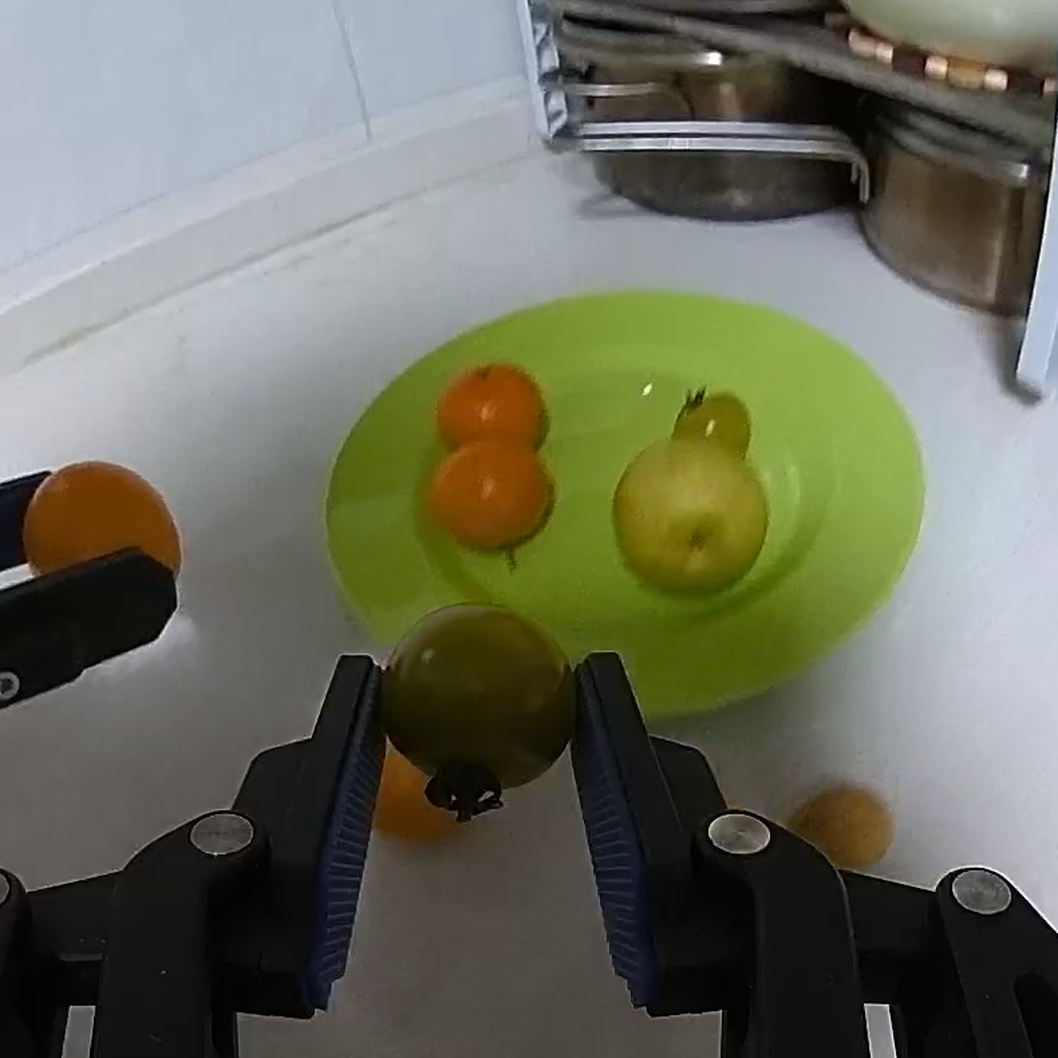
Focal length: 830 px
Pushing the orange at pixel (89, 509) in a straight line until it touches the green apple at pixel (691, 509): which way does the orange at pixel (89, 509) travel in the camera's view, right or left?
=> right
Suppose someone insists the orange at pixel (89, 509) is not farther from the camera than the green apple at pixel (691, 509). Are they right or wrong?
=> right
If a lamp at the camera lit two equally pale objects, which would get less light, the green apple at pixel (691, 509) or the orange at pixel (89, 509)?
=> the green apple
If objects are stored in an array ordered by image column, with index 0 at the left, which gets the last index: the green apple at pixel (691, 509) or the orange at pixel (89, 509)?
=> the green apple
